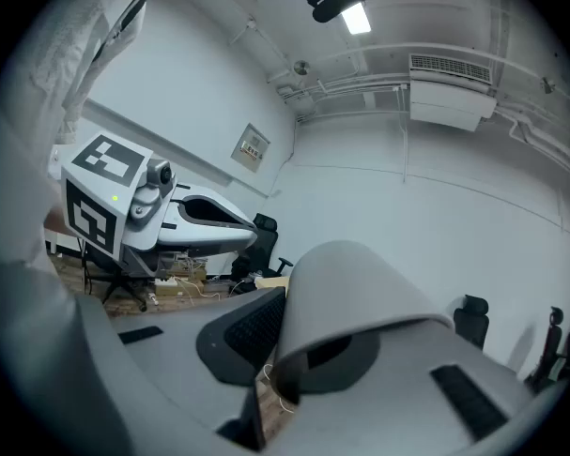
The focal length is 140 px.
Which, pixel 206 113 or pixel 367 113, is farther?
pixel 367 113

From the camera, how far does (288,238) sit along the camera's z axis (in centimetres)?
183.6

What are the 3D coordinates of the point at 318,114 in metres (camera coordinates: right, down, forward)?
(0.515, -1.748, 1.770)

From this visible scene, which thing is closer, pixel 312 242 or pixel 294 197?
pixel 312 242

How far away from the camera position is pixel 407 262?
1.031 meters

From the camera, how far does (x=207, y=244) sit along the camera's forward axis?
0.135 metres

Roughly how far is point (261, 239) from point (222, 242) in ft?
4.892

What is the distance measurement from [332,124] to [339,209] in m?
1.374

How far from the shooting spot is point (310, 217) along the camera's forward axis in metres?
1.715

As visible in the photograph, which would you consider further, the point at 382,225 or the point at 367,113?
the point at 367,113

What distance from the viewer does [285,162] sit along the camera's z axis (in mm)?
2106

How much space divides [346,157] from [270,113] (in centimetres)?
120.7

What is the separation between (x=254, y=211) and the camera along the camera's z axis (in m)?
1.987

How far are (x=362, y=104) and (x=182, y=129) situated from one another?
220.5 cm

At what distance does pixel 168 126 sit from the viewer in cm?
91.6

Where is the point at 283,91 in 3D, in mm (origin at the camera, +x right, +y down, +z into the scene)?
(-36, -1933, 1518)

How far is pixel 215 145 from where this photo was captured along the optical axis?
1.318m

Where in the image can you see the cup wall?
[356, 289]
